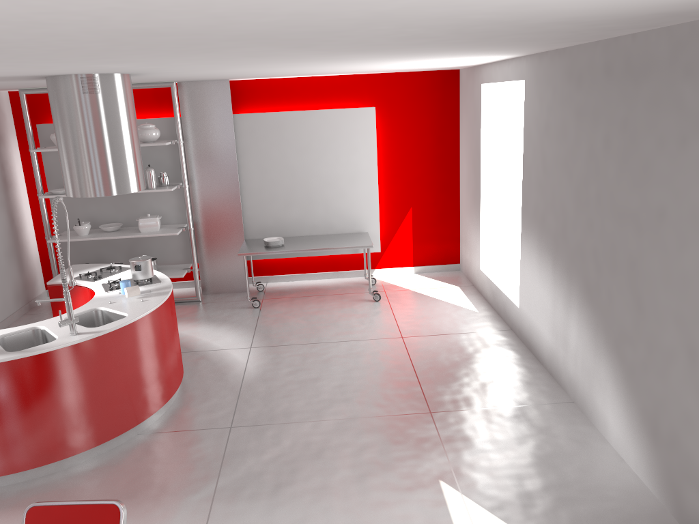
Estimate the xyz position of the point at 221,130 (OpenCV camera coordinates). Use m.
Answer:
(-1.52, -1.56, 7.18)

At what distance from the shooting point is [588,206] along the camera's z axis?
13.7 ft

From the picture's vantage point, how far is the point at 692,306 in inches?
120

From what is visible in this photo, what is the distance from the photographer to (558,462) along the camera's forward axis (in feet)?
12.8

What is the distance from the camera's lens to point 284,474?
3909 mm

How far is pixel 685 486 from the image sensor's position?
321 centimetres

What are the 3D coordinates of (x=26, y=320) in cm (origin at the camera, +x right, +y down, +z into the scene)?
(-378, 68, 707)

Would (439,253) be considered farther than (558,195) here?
Yes

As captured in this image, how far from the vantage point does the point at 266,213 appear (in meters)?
7.54

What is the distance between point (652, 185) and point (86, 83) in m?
4.05

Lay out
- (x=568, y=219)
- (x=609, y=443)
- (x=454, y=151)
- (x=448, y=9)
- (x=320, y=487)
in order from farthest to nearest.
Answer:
(x=454, y=151), (x=568, y=219), (x=609, y=443), (x=320, y=487), (x=448, y=9)

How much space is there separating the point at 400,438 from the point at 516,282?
9.65ft

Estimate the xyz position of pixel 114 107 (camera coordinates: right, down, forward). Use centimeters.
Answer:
(-187, -123, 481)

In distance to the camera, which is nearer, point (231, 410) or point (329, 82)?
point (231, 410)

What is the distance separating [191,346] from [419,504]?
324cm

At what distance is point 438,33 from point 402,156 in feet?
15.9

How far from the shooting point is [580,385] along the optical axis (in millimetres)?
4482

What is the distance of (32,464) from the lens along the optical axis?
3934 mm

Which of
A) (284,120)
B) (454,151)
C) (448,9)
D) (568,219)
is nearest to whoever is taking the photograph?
(448,9)

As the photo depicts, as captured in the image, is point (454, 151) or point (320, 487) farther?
point (454, 151)

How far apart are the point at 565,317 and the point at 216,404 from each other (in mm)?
2834

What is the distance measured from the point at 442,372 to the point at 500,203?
2.56m

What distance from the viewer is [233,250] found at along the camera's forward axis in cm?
756
